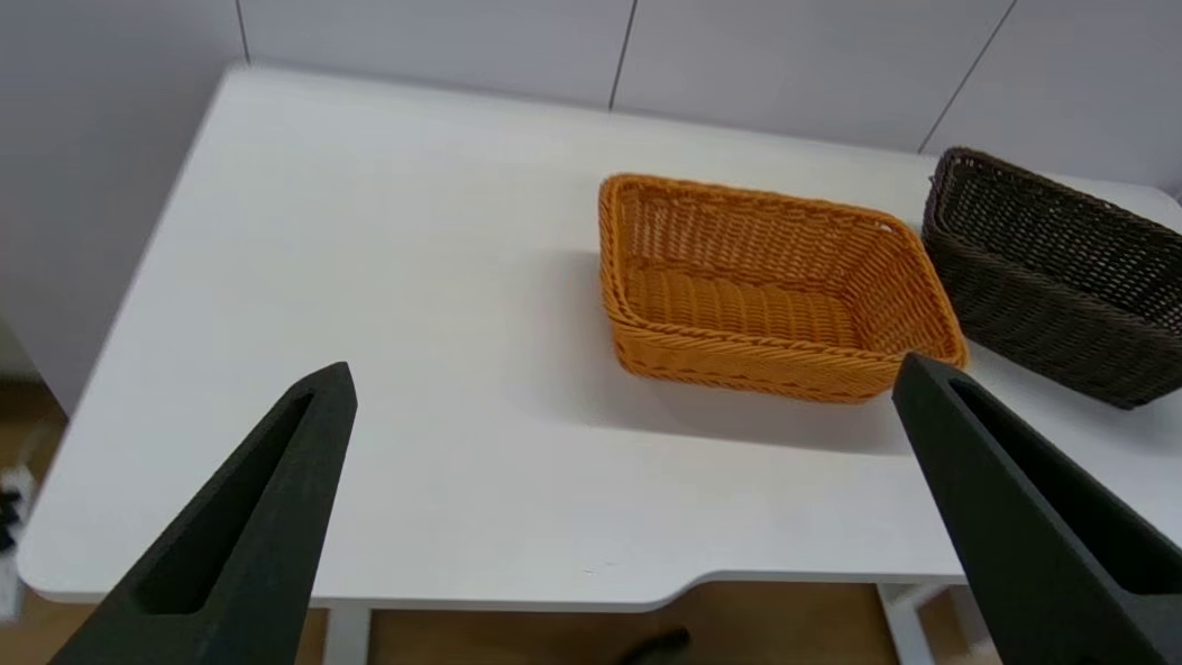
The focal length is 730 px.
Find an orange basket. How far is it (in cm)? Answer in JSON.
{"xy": [773, 295], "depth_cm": 68.6}
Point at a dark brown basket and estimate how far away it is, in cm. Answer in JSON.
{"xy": [1092, 271], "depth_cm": 76.5}
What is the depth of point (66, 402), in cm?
123.2
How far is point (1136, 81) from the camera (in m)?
0.850
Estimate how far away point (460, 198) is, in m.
0.695
